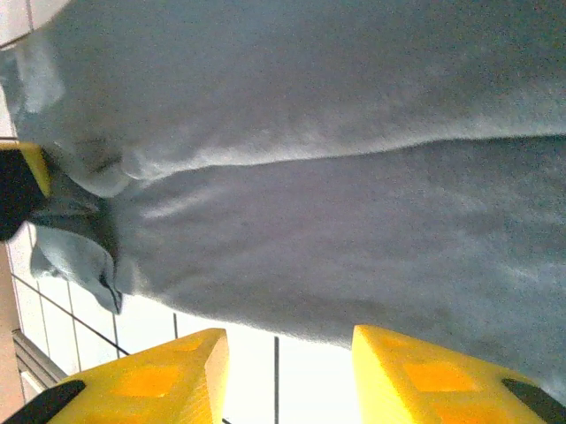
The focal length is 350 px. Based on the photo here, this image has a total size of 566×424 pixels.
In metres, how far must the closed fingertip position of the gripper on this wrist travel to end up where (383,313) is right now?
0.08

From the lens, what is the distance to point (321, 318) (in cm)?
17.6

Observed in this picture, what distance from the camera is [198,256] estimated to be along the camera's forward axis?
22.6 centimetres

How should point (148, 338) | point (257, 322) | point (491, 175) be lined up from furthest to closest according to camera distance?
point (148, 338)
point (257, 322)
point (491, 175)

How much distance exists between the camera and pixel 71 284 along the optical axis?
15.15 inches

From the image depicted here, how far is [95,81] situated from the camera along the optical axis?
0.28 m

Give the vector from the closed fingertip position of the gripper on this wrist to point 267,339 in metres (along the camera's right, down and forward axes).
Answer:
(-0.011, 0.040, 0.117)

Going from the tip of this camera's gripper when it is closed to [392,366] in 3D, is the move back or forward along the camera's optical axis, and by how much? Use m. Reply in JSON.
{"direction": "back", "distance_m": 0.026}

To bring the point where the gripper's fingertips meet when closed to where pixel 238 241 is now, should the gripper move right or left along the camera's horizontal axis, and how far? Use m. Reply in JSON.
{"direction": "left", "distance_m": 0.028}

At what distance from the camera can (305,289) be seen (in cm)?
17.9

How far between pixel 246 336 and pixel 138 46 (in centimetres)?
20.6

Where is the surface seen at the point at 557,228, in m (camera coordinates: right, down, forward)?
(0.091, 0.004, 0.115)

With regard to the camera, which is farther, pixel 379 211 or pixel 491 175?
pixel 379 211

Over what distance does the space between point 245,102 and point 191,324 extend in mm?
164

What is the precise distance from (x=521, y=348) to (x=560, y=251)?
1.53 inches

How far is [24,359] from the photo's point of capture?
1.815 ft

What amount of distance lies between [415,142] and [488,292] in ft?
0.21

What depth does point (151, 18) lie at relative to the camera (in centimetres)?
22.2

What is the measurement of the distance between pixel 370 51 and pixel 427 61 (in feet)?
0.08

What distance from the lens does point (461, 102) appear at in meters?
0.12

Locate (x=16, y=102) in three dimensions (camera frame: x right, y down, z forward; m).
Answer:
(-0.265, -0.112, 0.344)

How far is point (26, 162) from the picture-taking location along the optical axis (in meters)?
0.22

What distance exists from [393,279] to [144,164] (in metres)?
0.17

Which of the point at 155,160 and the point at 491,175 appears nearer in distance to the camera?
the point at 491,175

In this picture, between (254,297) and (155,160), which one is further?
(155,160)

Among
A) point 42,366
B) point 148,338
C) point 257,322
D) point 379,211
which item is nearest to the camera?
point 379,211

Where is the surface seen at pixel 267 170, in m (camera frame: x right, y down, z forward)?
(-0.008, -0.024, 0.184)
